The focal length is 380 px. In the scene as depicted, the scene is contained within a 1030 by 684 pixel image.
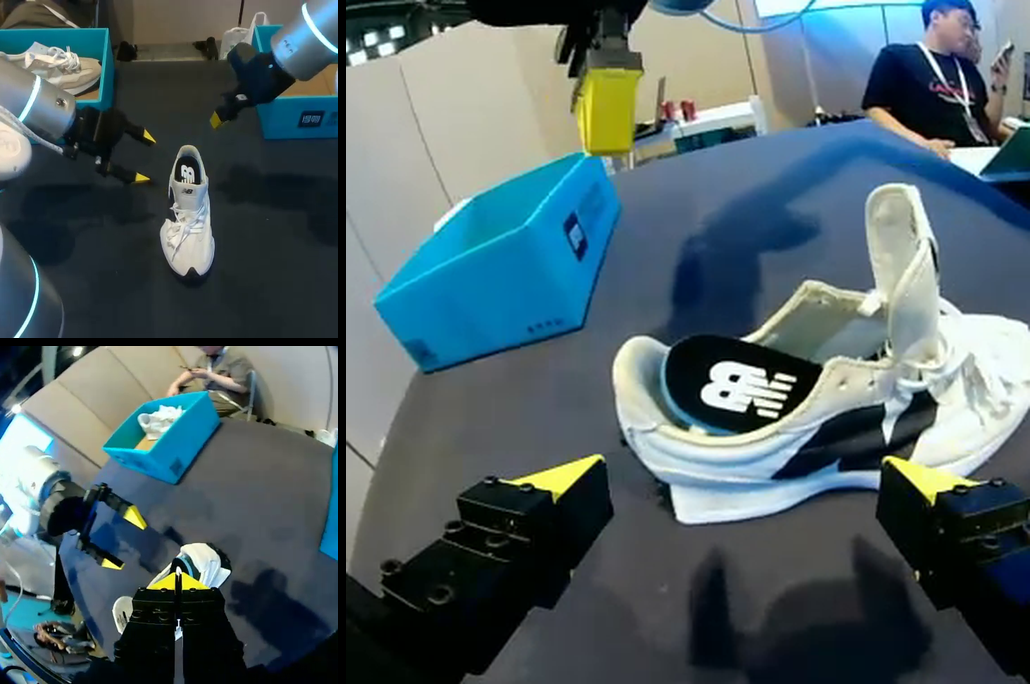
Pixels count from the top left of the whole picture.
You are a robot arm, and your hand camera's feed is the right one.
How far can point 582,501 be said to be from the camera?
99 millimetres

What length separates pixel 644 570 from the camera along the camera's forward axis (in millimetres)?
220

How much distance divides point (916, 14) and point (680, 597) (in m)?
2.439

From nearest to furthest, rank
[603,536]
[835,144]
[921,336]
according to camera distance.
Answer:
[921,336] → [603,536] → [835,144]

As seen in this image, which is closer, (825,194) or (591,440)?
(591,440)

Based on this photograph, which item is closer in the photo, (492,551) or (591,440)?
(492,551)

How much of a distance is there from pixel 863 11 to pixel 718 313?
204.8 cm

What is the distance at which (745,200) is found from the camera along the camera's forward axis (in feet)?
1.904

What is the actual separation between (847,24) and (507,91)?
84.22 inches

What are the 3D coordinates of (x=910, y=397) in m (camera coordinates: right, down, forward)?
(0.114, 0.031, 0.172)

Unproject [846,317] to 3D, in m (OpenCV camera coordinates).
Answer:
(0.088, -0.014, 0.200)

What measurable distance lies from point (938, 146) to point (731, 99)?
1.414 meters

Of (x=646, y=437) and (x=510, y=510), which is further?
(x=646, y=437)

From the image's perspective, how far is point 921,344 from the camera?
15.4cm

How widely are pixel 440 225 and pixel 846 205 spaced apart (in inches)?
68.84

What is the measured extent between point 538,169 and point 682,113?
3.944 feet

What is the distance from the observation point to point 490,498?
7.5 cm

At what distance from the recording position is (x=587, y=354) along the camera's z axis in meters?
0.400

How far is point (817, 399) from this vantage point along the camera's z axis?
16.3 centimetres

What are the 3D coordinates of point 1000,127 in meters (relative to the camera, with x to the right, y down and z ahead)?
(1.203, -0.854, 0.931)

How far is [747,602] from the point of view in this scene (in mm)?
187

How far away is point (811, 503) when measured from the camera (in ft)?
0.724

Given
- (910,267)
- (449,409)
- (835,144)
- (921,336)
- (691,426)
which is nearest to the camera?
(910,267)
